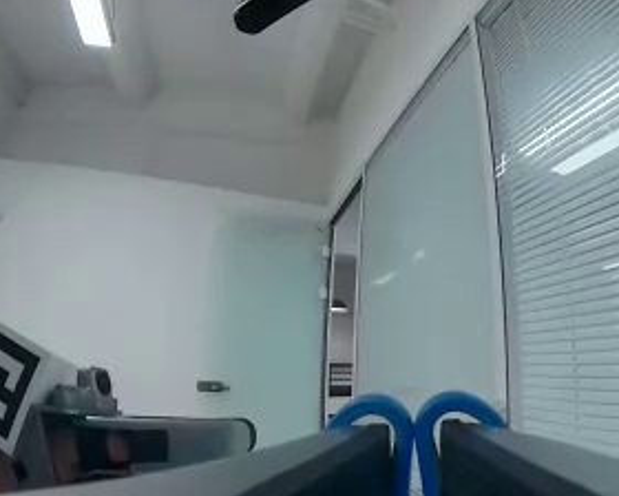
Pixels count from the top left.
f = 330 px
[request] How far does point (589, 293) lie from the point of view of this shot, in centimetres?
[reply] 44.2 cm
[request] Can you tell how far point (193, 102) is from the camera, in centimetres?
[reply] 290.3 cm
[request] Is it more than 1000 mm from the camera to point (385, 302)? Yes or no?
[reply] yes
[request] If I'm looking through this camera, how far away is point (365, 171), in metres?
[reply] 1.873 m
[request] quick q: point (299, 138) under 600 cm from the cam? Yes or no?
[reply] yes
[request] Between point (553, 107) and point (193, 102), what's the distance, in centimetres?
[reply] 295.9 cm
